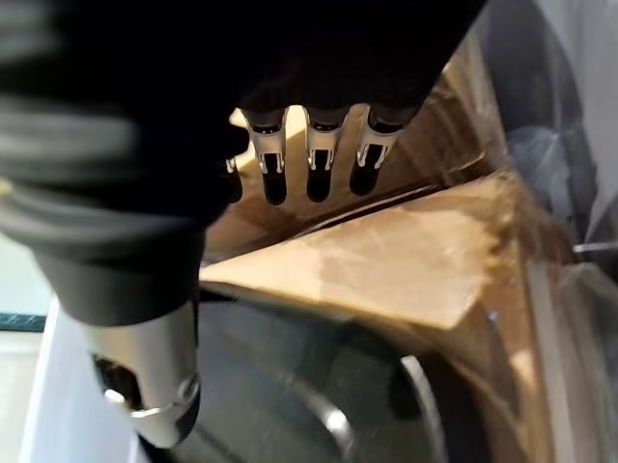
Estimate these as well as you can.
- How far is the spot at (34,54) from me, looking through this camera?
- The distance from the camera to the spot at (34,54) comes out to 1.4 in.
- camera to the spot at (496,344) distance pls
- The spot at (496,344) sits 4.4 in from the camera.
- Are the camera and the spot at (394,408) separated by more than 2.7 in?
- Yes.
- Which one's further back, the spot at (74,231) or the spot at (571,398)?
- For the spot at (74,231) versus the spot at (571,398), the deeper object is the spot at (571,398).
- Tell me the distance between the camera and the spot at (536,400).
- The distance between the lens and the spot at (536,400) is 4.2 in.
